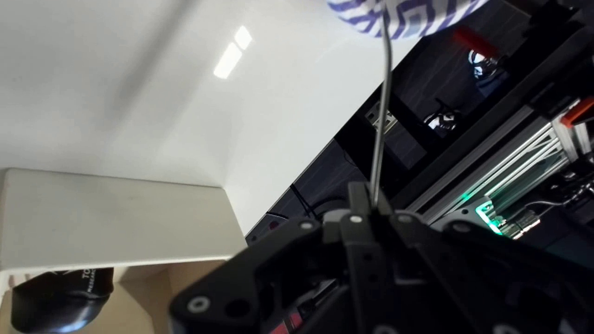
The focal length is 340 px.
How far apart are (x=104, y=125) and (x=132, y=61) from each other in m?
0.042

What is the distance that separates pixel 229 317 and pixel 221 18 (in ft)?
0.470

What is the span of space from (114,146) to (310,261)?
0.469 ft

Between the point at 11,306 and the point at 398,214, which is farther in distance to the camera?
the point at 11,306

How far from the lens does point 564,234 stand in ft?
1.780

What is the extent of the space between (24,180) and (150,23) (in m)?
0.106

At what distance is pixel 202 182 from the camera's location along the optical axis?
0.252 m

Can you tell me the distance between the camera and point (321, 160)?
1813mm

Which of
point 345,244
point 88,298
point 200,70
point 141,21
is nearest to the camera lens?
point 345,244

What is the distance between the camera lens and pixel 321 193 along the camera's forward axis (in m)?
2.057

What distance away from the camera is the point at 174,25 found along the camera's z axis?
0.163m

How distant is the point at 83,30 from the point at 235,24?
0.224 feet

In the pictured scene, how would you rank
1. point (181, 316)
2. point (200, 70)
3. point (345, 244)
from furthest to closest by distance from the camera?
point (200, 70) → point (345, 244) → point (181, 316)

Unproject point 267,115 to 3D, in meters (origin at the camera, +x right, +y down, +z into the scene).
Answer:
(-0.022, -0.036, 0.233)

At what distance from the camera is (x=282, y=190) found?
12.19 inches

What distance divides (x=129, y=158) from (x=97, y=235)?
0.164 feet

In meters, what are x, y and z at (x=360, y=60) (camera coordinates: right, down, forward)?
(0.042, -0.074, 0.235)

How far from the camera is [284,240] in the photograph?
4.45 inches

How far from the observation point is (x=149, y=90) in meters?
0.181

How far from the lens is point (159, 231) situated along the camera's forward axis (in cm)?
20.4

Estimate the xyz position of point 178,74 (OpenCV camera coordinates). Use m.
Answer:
(-0.065, -0.050, 0.182)

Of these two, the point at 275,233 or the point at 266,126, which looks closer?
the point at 275,233

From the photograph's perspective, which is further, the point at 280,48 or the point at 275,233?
the point at 280,48
